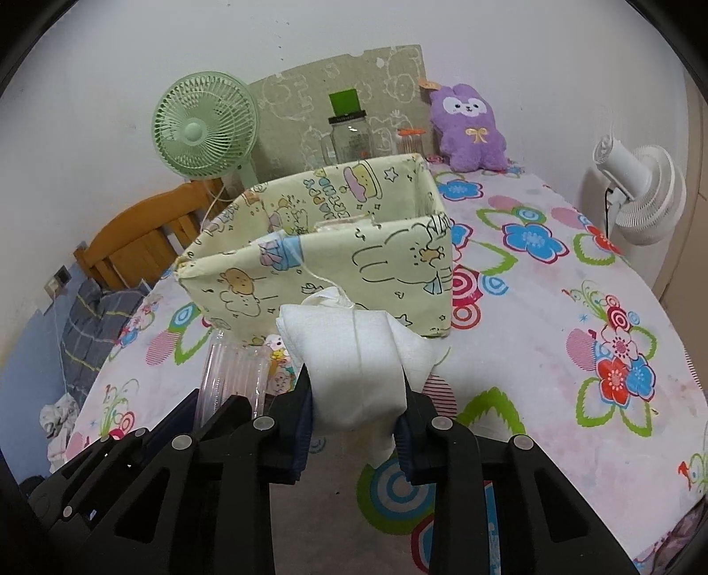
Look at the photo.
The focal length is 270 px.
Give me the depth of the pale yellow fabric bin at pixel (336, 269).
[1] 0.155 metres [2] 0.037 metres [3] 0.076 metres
1

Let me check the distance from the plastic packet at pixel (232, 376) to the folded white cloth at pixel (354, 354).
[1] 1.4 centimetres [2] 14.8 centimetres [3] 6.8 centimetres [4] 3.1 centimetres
3

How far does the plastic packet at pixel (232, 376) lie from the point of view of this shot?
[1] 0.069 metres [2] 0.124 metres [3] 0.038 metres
2

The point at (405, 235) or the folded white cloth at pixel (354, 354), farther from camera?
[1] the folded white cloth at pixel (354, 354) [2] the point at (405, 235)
2

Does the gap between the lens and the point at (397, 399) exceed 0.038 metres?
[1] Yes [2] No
1

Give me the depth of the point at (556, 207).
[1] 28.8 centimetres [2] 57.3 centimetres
1

